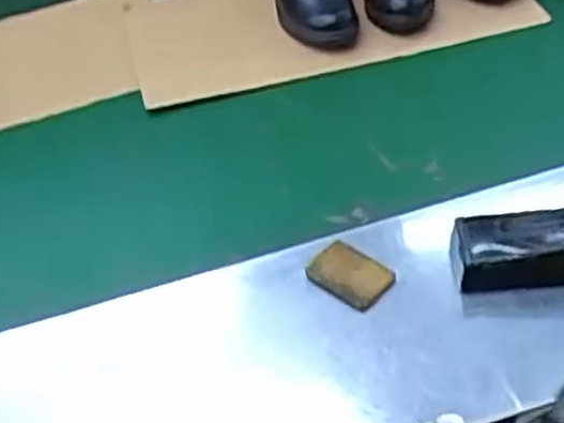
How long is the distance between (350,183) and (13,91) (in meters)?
0.484

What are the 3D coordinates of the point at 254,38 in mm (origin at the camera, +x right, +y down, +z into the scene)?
(-39, -242, 1171)

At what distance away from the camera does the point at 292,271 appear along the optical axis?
30.54 inches

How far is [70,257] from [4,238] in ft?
0.254

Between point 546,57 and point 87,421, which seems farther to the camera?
point 546,57

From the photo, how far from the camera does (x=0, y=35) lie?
1101 mm

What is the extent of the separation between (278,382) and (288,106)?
16.06 inches

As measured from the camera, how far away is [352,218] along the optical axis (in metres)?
0.858

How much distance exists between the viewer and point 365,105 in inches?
40.47

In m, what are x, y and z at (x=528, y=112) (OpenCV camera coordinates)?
(0.306, -0.123, 1.060)

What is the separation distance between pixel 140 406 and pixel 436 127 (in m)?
0.548

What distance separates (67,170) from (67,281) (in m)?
0.131

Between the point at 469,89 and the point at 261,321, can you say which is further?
the point at 469,89

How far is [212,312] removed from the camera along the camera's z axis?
74.9cm

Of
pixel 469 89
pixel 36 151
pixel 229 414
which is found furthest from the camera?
pixel 469 89

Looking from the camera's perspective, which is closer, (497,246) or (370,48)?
(497,246)

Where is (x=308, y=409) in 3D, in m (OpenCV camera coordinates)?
(0.021, 0.160, 0.682)

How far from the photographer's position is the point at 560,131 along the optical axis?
107.8cm

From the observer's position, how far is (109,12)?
3.679 feet

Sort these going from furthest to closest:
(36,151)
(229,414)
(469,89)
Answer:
(469,89) → (36,151) → (229,414)

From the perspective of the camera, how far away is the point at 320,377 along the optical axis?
703mm

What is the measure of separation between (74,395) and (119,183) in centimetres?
33.0

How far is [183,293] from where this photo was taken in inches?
29.95
